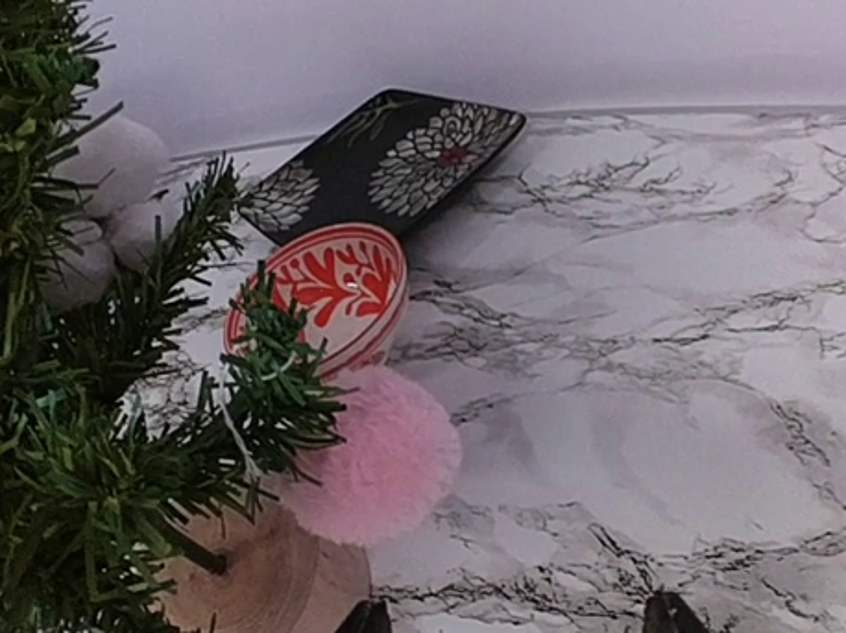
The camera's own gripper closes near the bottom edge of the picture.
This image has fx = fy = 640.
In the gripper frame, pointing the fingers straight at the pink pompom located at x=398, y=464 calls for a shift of 0.035 m left and 0.038 m down.
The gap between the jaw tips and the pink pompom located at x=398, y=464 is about 0.102 m.
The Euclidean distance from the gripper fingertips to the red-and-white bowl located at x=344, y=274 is 0.323 m.
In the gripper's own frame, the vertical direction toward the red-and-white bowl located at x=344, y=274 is down.
